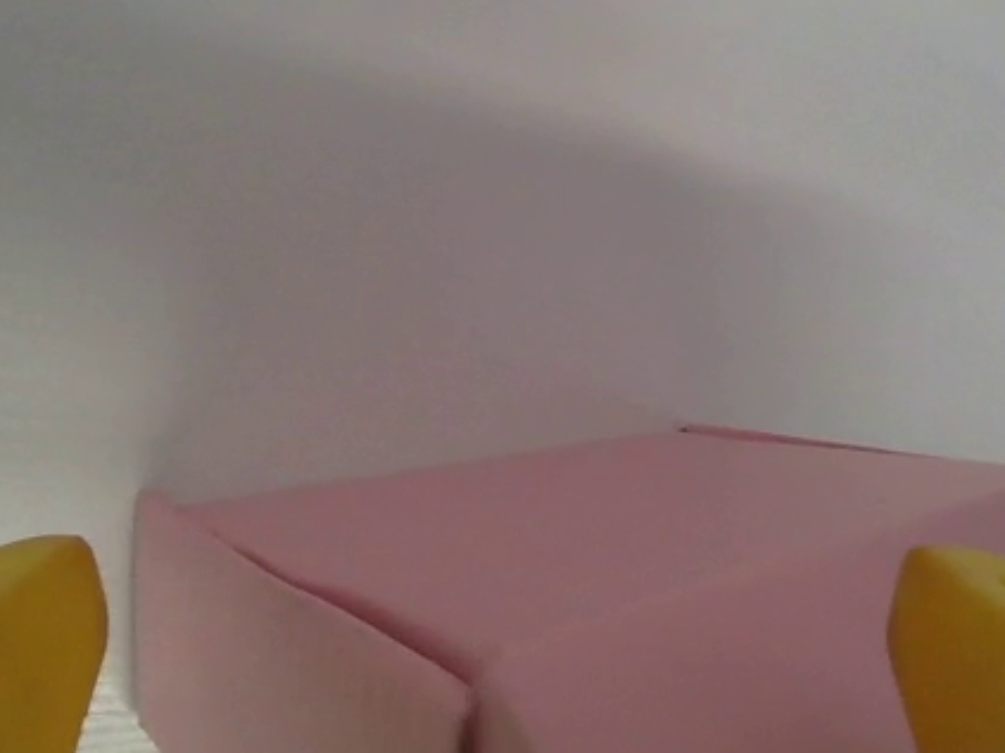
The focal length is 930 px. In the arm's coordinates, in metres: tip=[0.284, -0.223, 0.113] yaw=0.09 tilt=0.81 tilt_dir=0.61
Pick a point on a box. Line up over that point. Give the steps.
Box: pixel (649, 604)
Spot straight below the gripper: (142, 403)
Offset right in the image ~ 0.028 m
Offset up in the image ~ -0.013 m
Image right, in the arm's axes = (cos(yaw), sin(yaw)) = (cos(0.09), sin(0.09)) = (0.996, 0.090)
Image up, in the arm's axes = (-sin(yaw), cos(yaw)) = (-0.090, 0.996)
Move = offset right * image right + offset up * image up = 0.028 * (0.996, 0.090) + (-0.013) * (-0.090, 0.996) = (0.029, -0.010) m
New position = tip + move = (0.284, -0.223) + (0.029, -0.010) = (0.313, -0.233) m
Length of the move = sqrt(0.029**2 + (-0.010)**2) = 0.031 m
Lined up to begin with (within 0.02 m)? 0.031 >= 0.02, so no
